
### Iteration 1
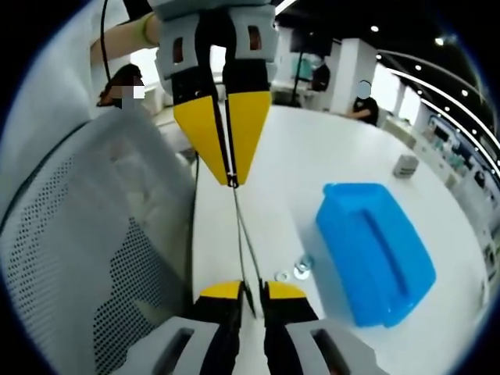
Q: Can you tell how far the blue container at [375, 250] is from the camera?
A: Approximately 0.172 m.

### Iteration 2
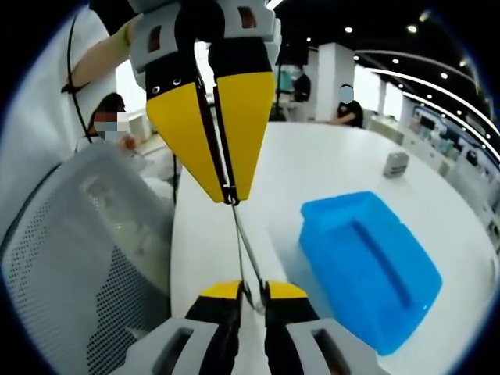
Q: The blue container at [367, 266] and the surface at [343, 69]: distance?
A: Approximately 4.413 m.
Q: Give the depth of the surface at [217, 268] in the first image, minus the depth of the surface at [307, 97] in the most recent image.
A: -1.859 m.
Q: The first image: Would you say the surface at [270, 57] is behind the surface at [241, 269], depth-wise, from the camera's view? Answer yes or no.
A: No.
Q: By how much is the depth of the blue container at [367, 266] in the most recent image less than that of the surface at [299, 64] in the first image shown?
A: 1.164 m.
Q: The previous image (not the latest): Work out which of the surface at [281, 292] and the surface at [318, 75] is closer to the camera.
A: The surface at [281, 292].
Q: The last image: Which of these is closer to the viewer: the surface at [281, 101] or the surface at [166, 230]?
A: The surface at [166, 230].
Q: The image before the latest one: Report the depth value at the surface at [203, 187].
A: Approximately 0.237 m.
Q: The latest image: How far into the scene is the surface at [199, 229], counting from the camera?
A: Approximately 0.209 m.
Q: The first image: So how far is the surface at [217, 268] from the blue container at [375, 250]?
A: Approximately 0.203 m.
